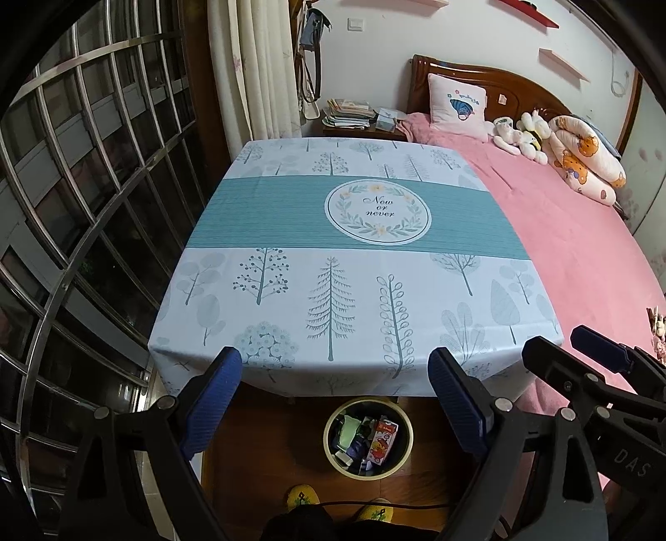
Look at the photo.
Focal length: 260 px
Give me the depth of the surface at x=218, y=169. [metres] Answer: 0.867m
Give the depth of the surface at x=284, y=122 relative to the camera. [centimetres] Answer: 88.6cm
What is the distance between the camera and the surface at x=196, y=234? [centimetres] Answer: 41.6cm
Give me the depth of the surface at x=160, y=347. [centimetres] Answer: 28.8cm
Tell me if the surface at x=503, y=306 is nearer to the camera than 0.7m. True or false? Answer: true
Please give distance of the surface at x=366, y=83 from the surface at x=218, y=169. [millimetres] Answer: 1036mm
